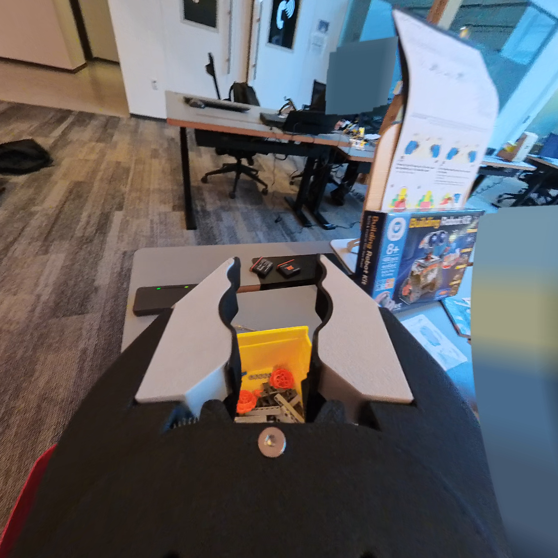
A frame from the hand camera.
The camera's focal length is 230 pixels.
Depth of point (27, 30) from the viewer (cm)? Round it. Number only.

396

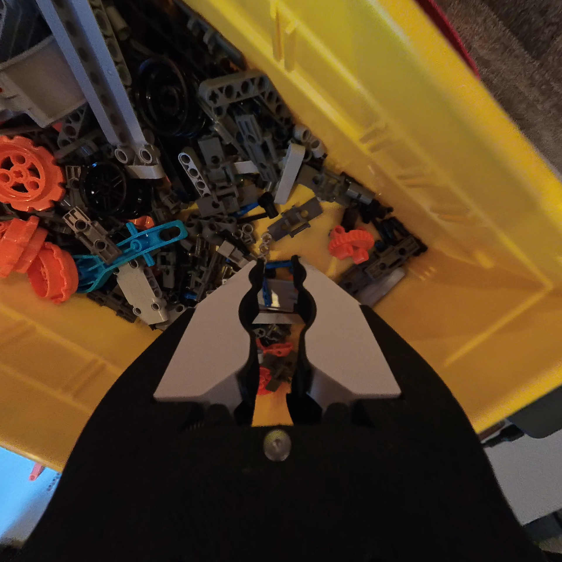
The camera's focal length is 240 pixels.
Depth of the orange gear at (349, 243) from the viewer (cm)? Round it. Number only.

15

